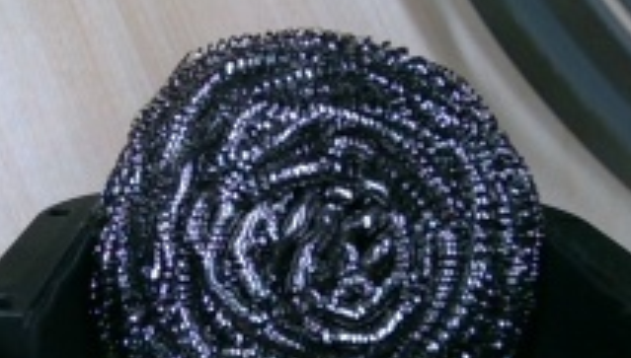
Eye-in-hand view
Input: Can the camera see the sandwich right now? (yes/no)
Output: no
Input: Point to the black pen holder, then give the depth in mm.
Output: no black pen holder visible
